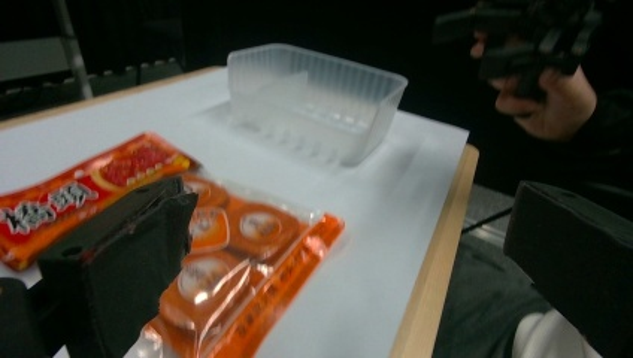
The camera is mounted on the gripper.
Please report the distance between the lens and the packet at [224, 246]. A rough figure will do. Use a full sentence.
The z-distance from the camera to the packet at [224, 246] is 252 mm.
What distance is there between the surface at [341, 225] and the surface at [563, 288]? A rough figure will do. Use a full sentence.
The surface at [563, 288] lies at a distance from the surface at [341, 225] of about 233 mm.
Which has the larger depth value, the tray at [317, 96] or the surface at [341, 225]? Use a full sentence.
Between the tray at [317, 96] and the surface at [341, 225], the more distant from the lens is the tray at [317, 96].
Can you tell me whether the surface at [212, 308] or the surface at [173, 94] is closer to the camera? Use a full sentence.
Between the surface at [212, 308] and the surface at [173, 94], the one more in the foreground is the surface at [212, 308].
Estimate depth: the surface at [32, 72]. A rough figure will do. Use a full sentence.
The range from the camera to the surface at [32, 72] is 1466 mm.
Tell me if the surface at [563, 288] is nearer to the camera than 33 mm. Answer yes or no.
no
